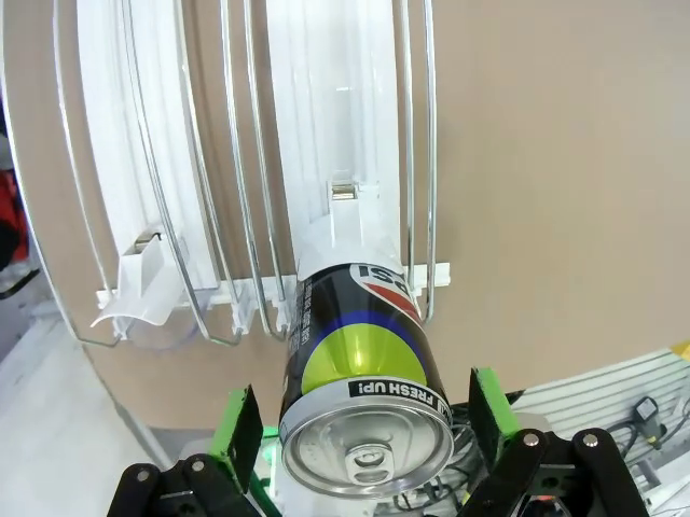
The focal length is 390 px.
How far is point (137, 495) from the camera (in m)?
0.082
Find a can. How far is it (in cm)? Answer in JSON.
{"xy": [364, 411], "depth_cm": 10.7}
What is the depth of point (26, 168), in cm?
19.4
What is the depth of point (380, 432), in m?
0.112
